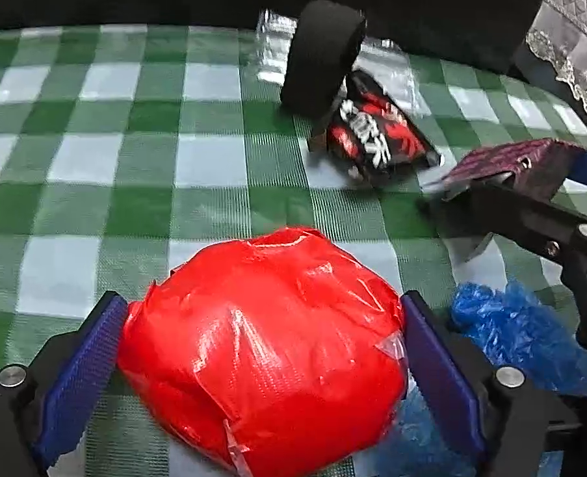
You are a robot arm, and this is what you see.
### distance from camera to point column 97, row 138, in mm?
Point column 97, row 138 sits about 167 millimetres away.

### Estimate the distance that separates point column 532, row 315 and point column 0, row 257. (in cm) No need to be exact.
21 centimetres

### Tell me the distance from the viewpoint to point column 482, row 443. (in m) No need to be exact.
Maybe 0.06 metres.

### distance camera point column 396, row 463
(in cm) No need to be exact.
Depth: 11 centimetres.

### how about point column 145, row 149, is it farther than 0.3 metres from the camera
no

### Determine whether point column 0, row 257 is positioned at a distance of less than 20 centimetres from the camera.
yes

